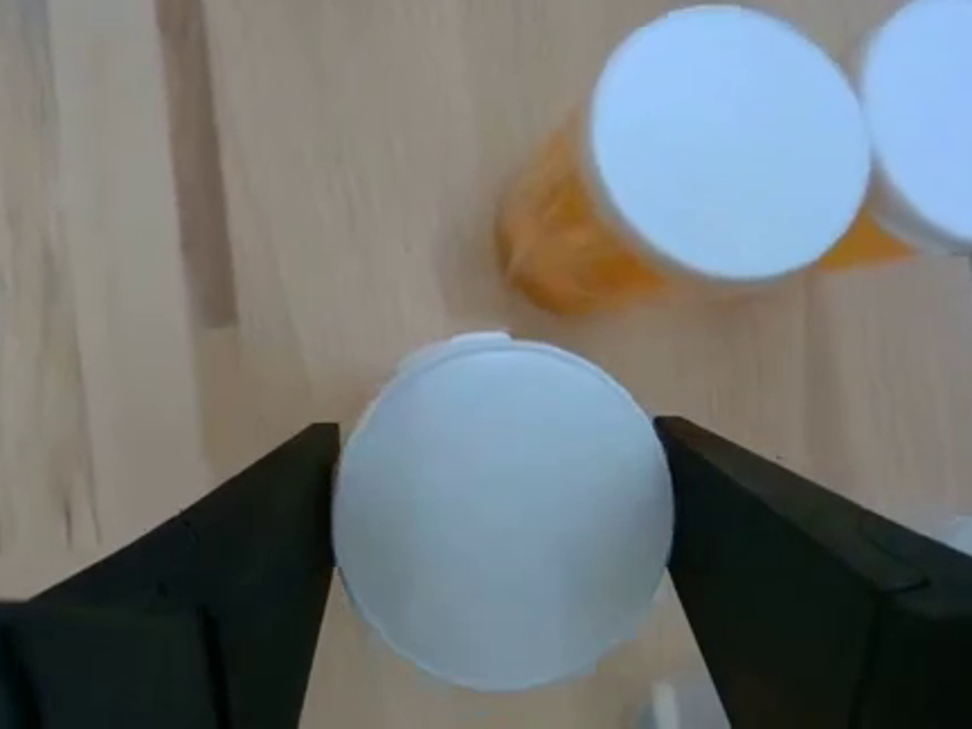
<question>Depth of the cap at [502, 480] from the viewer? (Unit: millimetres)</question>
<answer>Roughly 88 millimetres from the viewpoint.</answer>
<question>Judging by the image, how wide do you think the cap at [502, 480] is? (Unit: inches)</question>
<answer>I'd put it at 1.7 inches.</answer>
